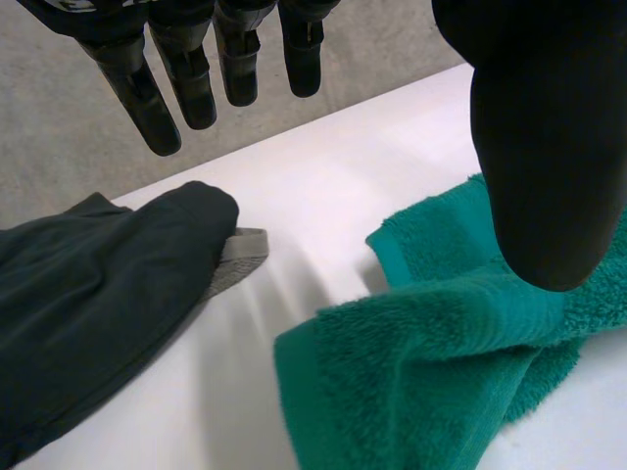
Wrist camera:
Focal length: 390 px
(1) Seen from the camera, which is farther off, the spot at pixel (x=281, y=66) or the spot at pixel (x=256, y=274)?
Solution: the spot at pixel (x=281, y=66)
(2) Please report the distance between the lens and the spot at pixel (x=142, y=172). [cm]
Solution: ~60.6 centimeters
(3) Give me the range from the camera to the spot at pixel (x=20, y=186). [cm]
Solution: ~55.9 centimeters
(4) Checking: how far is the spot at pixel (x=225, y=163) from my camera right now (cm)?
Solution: ~59.4 centimeters
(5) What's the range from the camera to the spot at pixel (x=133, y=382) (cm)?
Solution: ~23.6 centimeters
